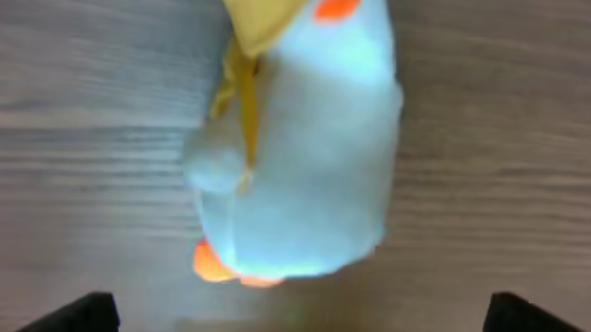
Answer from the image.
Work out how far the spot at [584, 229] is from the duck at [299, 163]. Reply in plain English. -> Around 20.4 centimeters.
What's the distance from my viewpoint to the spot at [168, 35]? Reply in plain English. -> 15.2 centimeters or so.
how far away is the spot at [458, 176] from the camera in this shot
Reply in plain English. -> Its depth is about 20.2 centimeters.
